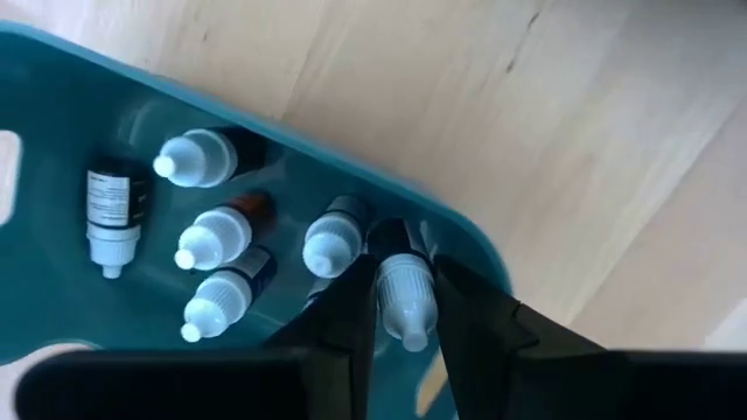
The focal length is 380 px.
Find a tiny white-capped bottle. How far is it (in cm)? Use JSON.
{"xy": [409, 307], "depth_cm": 9.0}
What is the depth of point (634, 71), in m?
0.127
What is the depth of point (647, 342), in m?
0.152
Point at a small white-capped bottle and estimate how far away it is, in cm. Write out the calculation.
Location: (229, 291)
Opposite edges: (209, 277), (244, 313)
Span in the image = √((244 - 209)² + (313 - 277)²) = 50 px
Real span ≈ 1.7 cm
Distance = focal length · real span / span in the image = 380 · 1.7 / 50 = 12.9 cm
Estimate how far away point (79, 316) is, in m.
0.136
